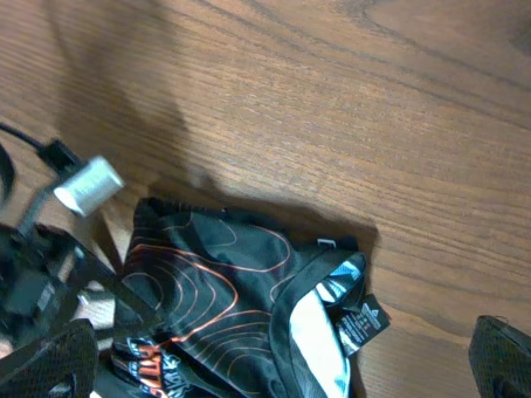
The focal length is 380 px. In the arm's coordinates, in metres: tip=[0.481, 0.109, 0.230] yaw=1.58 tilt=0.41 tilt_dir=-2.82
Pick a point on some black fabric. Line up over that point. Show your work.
Black fabric: pixel (218, 270)
Going straight down, the gripper lands at: (317, 241)
Gap right in the image ≈ -0.079 m
Gap up in the image ≈ -0.024 m
Image right, in the arm's axes = (cos(yaw), sin(yaw)) = (cos(1.58), sin(1.58)) = (-0.009, 1.000)
Image up, in the arm's axes = (-sin(yaw), cos(yaw)) = (-1.000, -0.009)
Move = gap right * image right + gap up * image up = -0.079 * (-0.009, 1.000) + (-0.024) * (-1.000, -0.009) = (0.025, -0.079) m
Goal = tip + move = (0.481, 0.109) + (0.025, -0.079) = (0.506, 0.030) m
Length of the move = sqrt(0.025^2 + (-0.079)^2) = 0.083 m
Lined up already (within 0.02 m)? 0.083 >= 0.02, so no
